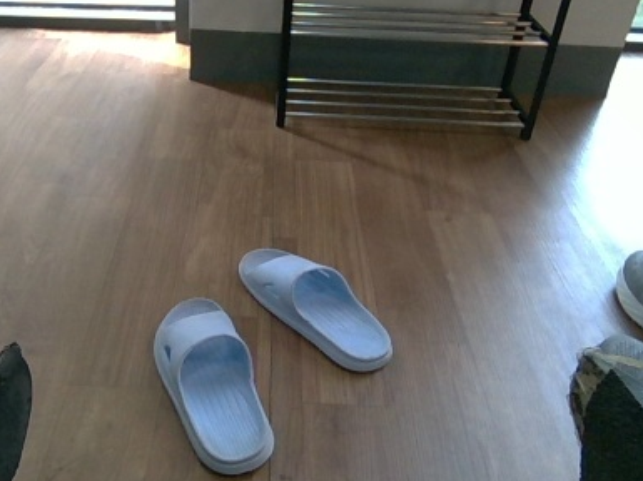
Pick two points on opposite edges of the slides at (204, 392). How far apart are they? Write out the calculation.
Actual size ≈ 9.2 cm
Edge pixels: (175, 406), (252, 370)
Apparent size = √((252 − 175)² + (406 − 370)²) = 85 px
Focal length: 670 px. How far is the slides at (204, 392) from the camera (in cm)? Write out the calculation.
Distance from the camera = focal length × actual size / apparent size = 670 × 9.2 / 85 = 72.5 cm
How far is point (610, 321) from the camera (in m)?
0.857
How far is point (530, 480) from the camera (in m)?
0.665
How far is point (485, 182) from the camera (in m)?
1.153
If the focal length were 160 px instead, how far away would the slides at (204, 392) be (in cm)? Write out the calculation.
Distance from the camera = focal length × actual size / apparent size = 160 × 9.2 / 85 = 17.3 cm
